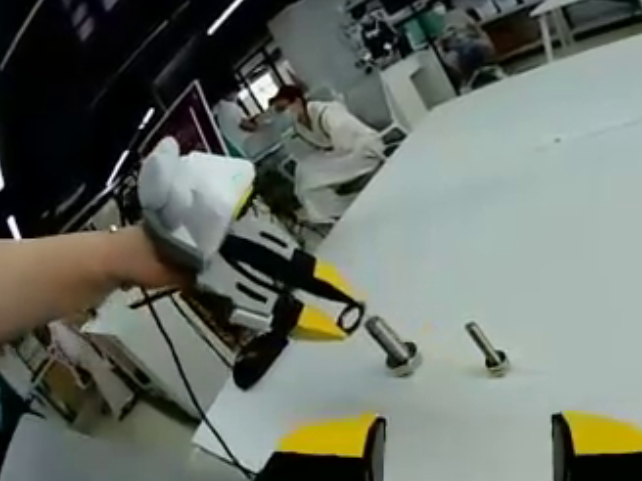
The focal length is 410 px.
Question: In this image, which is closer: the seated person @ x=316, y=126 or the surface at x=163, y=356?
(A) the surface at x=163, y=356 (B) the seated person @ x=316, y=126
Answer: (A) the surface at x=163, y=356

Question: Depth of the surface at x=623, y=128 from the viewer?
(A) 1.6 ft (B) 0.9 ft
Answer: (A) 1.6 ft

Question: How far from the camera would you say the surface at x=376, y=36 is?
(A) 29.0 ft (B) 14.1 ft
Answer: (B) 14.1 ft

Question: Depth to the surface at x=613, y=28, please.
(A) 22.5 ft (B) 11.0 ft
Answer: (B) 11.0 ft

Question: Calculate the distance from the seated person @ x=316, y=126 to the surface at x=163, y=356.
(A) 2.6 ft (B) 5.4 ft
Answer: (B) 5.4 ft

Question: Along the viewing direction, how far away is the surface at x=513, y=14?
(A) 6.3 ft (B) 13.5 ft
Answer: (B) 13.5 ft

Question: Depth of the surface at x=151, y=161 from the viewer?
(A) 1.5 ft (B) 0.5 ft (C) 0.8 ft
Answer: (C) 0.8 ft

